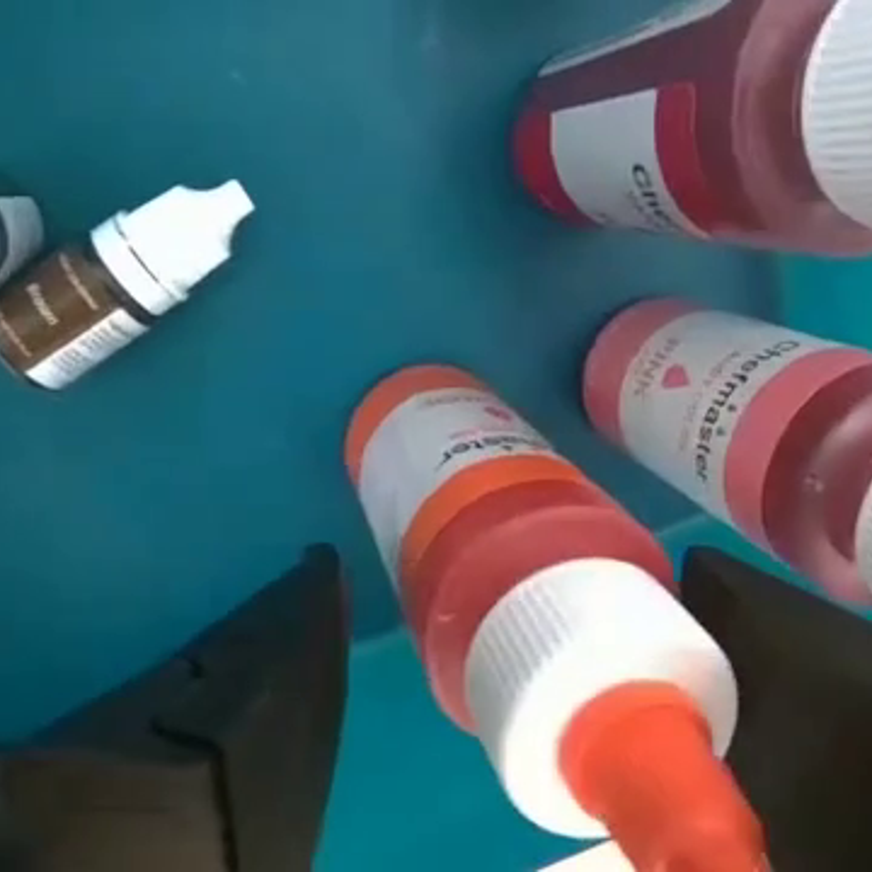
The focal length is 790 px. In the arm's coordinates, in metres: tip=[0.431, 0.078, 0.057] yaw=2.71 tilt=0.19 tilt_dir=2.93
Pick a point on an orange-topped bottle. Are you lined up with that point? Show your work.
Orange-topped bottle: at (512, 570)
Spot straight below the gripper: (520, 574)
Error right in the image ≈ -0.007 m
Error up in the image ≈ 0.010 m
Image right, in the arm's axes = (cos(yaw), sin(yaw)) = (cos(2.71), sin(2.71)) = (-0.908, 0.418)
Image up, in the arm's axes = (-sin(yaw), cos(yaw)) = (-0.418, -0.908)
Move = error right * image right + error up * image up = -0.007 * (-0.908, 0.418) + 0.010 * (-0.418, -0.908) = (0.002, -0.012) m
Goal = tip + move = (0.431, 0.078) + (0.002, -0.012) = (0.433, 0.066) m
Distance to move = sqrt(0.002^2 + (-0.012)^2) = 0.012 m
Lined up (within 0.02 m)? 0.012 < 0.02, so yes
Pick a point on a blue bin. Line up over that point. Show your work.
Blue bin: at (30, 582)
Spot straight below the gripper: (520, 574)
Error right in the image ≈ -0.086 m
Error up in the image ≈ -0.028 m
Image right, in the arm's axes = (cos(yaw), sin(yaw)) = (cos(2.71), sin(2.71)) = (-0.908, 0.418)
Image up, in the arm's axes = (-sin(yaw), cos(yaw)) = (-0.418, -0.908)
Move = error right * image right + error up * image up = -0.086 * (-0.908, 0.418) + (-0.028) * (-0.418, -0.908) = (0.090, -0.011) m
Goal = tip + move = (0.431, 0.078) + (0.090, -0.011) = (0.521, 0.067) m
Distance to move = sqrt(0.090^2 + (-0.011)^2) = 0.091 m
Lined up already (within 0.02 m)? 0.091 >= 0.02, so no
